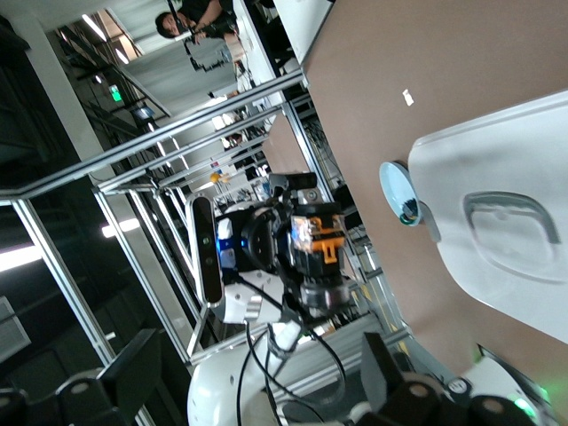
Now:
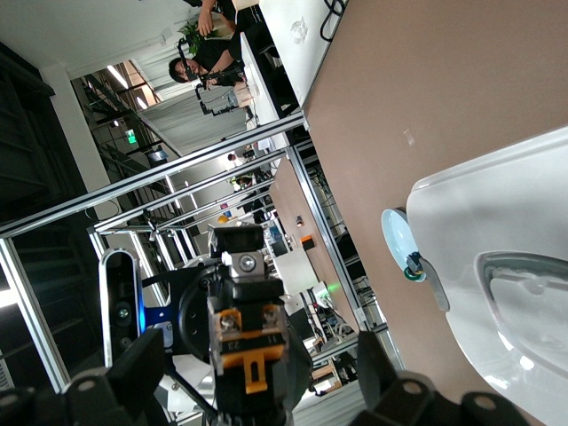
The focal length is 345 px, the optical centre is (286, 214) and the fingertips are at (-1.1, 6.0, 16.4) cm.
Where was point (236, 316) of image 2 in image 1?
[317, 221]
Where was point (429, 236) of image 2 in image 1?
[426, 182]
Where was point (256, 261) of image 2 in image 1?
[317, 193]
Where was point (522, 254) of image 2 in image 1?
[494, 192]
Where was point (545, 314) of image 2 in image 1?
[508, 234]
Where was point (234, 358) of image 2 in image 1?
[318, 244]
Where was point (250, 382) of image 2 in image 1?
[327, 257]
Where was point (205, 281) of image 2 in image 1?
[263, 216]
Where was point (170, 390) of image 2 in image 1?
[232, 301]
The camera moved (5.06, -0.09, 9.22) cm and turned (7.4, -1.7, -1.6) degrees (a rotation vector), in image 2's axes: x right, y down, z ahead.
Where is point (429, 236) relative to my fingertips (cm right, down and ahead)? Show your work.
Match in image 1: (426, 182)
Lens distortion: small
Without the rotation = (426, 182) rotated by (-7.4, 1.7, 1.6) degrees = (438, 231)
Parallax in x = 438 - 429 = 9 px, too small to triangulate
Estimated depth: about 35.3 cm
Right of the camera = (x - centre x) * depth / focal length = (429 - 286) * 35.3 / 345 = 14.6 cm
Down from the camera = (y - centre y) * depth / focal length = (236 - 214) * 35.3 / 345 = 2.3 cm
From the fingertips = (right, down, depth) - fingertips = (14.6, 2.3, 35.3) - (-1.1, 6.0, 16.4) = (15.7, -3.7, 18.9) cm
Would the fingertips close on that exact spot? no
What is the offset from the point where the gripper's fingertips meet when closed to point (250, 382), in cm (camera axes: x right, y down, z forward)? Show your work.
Match in image 1: (327, 257)
Lens distortion: small
Without the rotation = (327, 257) rotated by (-7.4, 1.7, 1.6) degrees = (337, 305)
Parallax in x = 337 - 250 = 87 px
Pixels from centre = 337 - 286 = 51 px
Depth = (focal length * move right - pixels from centre * move ahead) / parallax = (345 * 5.06 - 51 * 9.22) / 87 = (1745.7 - 470.22) / 87 = 1275.48 / 87 = 14.7 cm
Right of the camera = (x - centre x) * depth / focal length = (250 - 286) * 14.7 / 345 = -1.5 cm
Down from the camera = (y - centre y) * depth / focal length = (382 - 214) * 14.7 / 345 = 7.2 cm
From the fingertips = (right, down, depth) - fingertips = (-1.5, 7.2, 14.7) - (-1.1, 6.0, 16.4) = (-0.4, 1.2, -1.7) cm
Would the fingertips close on that exact spot? maybe
